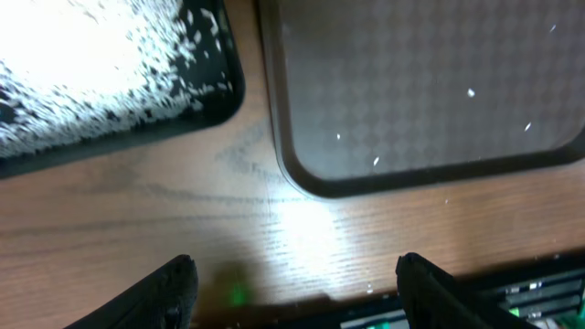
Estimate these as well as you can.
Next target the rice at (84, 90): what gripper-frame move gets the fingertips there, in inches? 5.6 inches left, 1.2 inches up, 5.2 inches forward
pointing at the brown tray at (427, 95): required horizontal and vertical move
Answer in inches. 4.2 inches right, 0.7 inches up
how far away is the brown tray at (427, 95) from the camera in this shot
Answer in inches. 9.3 inches
